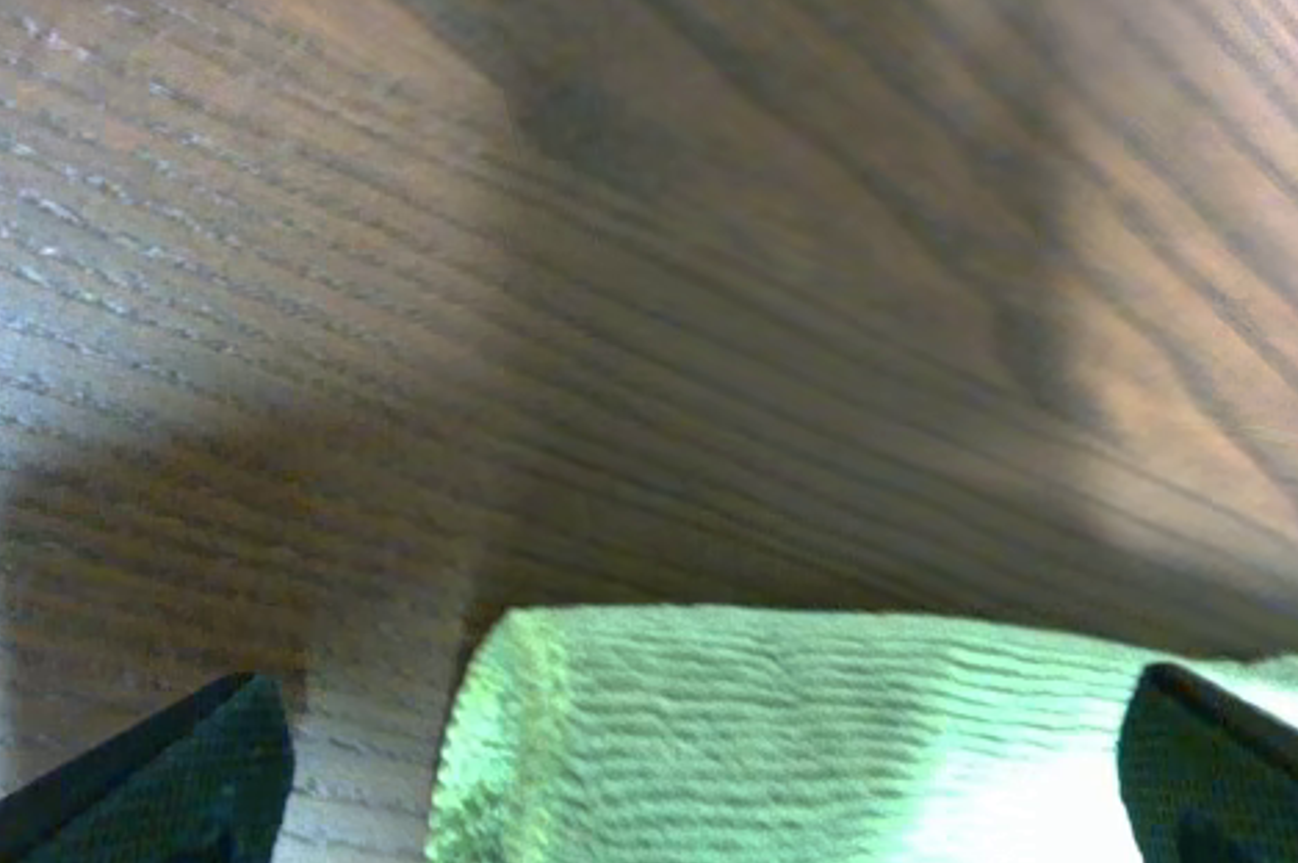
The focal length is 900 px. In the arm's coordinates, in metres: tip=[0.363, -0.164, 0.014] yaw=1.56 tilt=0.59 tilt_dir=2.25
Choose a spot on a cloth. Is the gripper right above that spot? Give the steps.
Cloth: at (696, 748)
Where the gripper would land: (664, 698)
Error right in the image: about 0.003 m
Error up in the image: about -0.006 m
Image right, in the arm's axes = (cos(yaw), sin(yaw)) = (cos(1.56), sin(1.56)) = (0.011, 1.000)
Image up, in the arm's axes = (-sin(yaw), cos(yaw)) = (-1.000, 0.011)
Move = error right * image right + error up * image up = 0.003 * (0.011, 1.000) + (-0.006) * (-1.000, 0.011) = (0.006, 0.003) m
Target = tip + move = (0.363, -0.164) + (0.006, 0.003) = (0.369, -0.161) m
Length of the move = sqrt(0.006^2 + 0.003^2) = 0.007 m
Lined up (within 0.02 m)? 0.007 < 0.02, so yes
